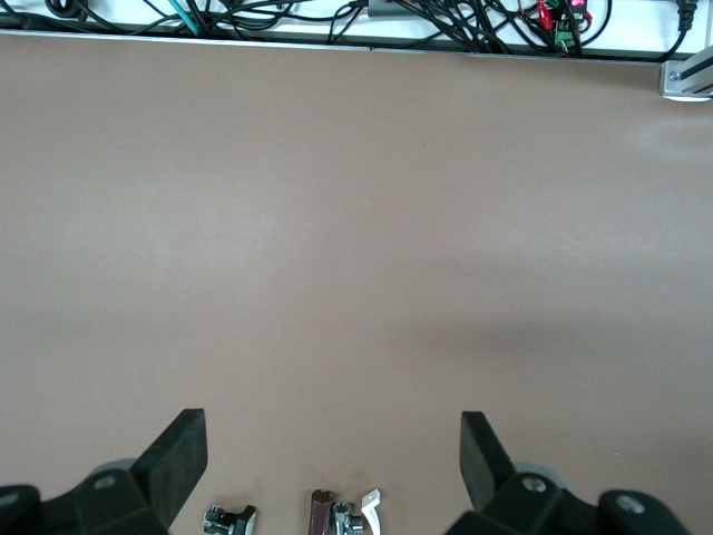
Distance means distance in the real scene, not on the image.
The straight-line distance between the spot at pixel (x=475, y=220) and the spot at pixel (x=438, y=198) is 5.5cm.
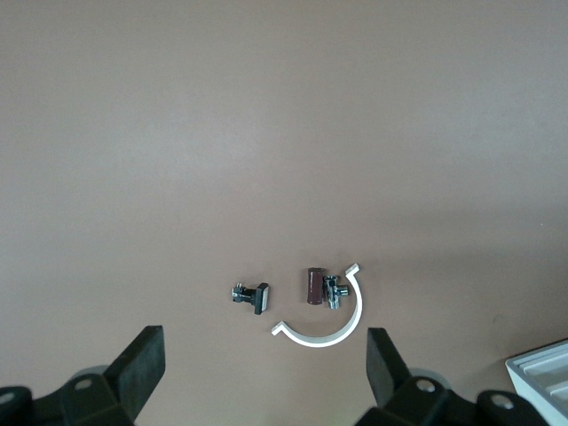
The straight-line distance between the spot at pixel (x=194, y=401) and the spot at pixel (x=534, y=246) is 69.9cm.
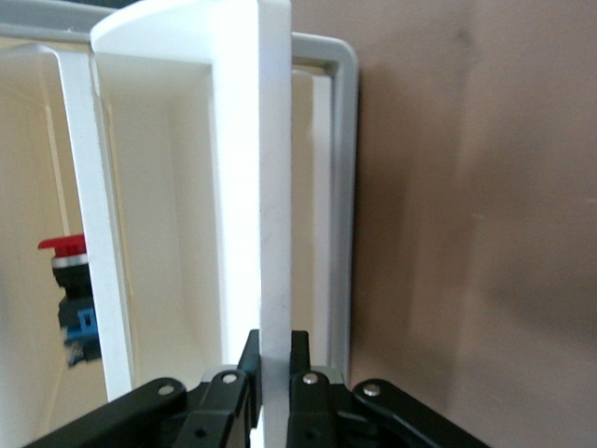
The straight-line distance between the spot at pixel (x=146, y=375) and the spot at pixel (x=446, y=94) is 26.4cm.
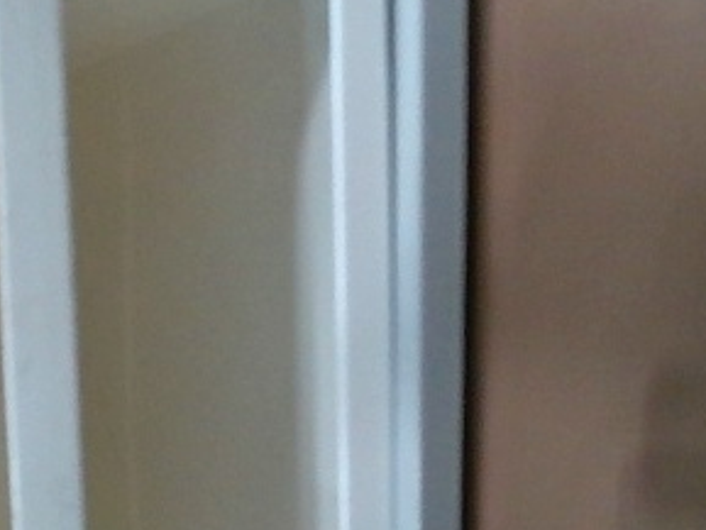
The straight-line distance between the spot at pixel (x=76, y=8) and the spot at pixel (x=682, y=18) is 15.0cm.
